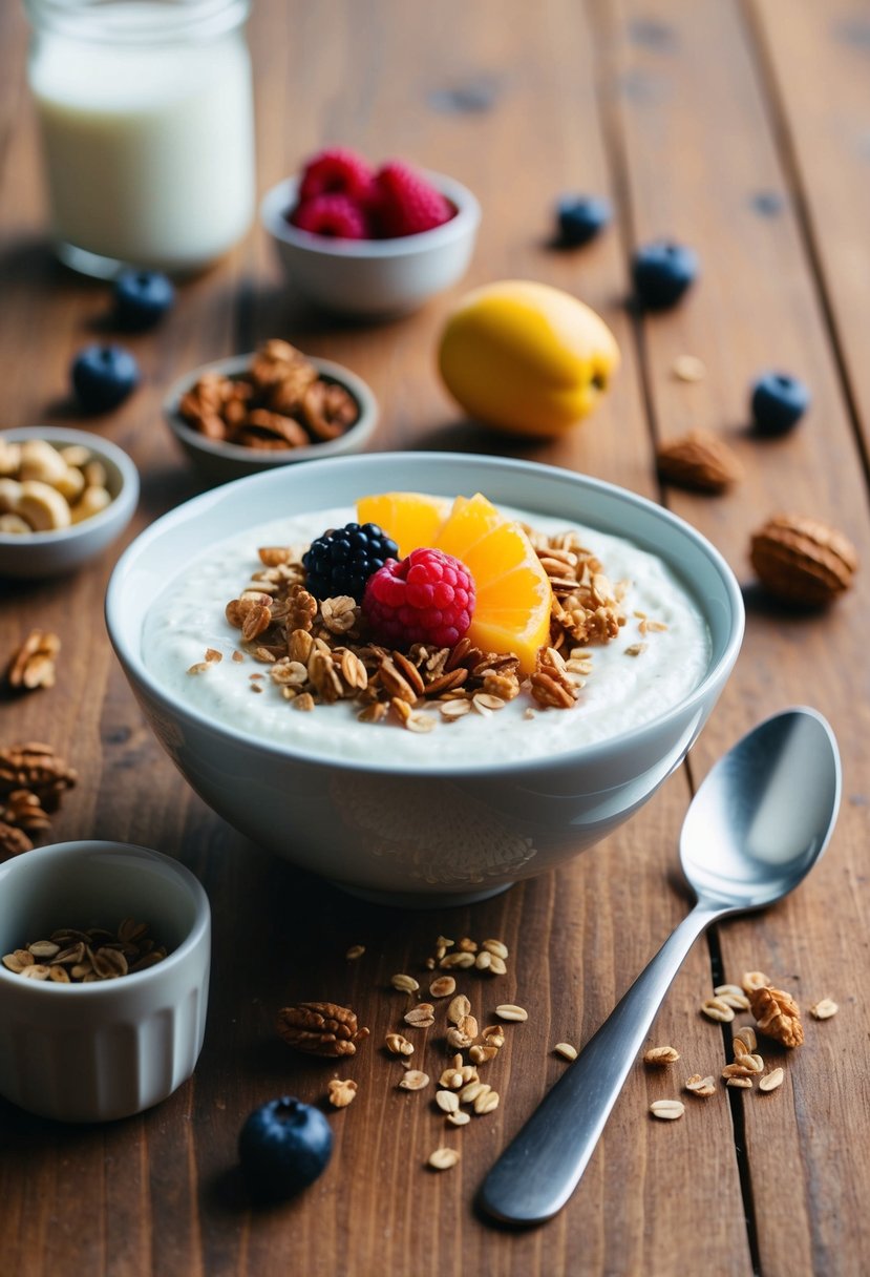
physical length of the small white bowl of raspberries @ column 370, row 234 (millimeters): 71
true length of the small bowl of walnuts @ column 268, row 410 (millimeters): 63
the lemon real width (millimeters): 53
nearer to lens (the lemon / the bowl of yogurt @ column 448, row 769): bowl of yogurt
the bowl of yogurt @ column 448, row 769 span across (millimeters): 130
